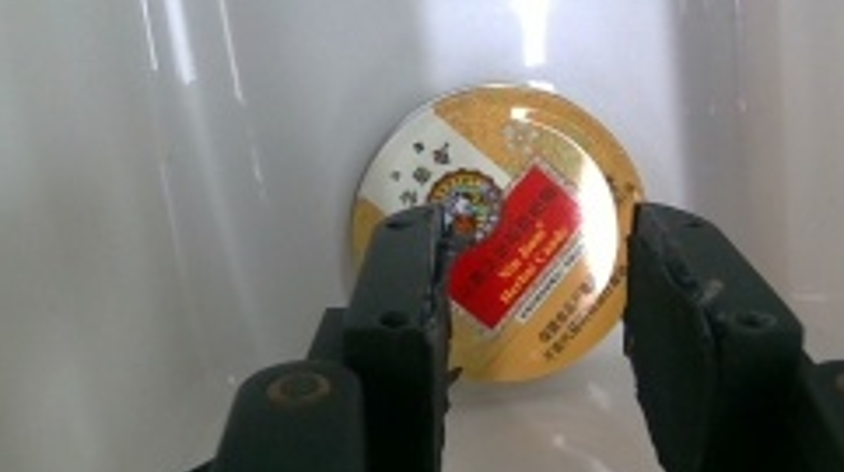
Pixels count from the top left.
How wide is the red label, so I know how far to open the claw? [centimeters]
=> 1.4cm.
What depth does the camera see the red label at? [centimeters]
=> 17.2cm.
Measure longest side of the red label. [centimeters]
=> 3.5cm.
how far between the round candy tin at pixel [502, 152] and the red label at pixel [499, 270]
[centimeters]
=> 2.7cm.
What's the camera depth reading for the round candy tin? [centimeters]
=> 16.9cm.
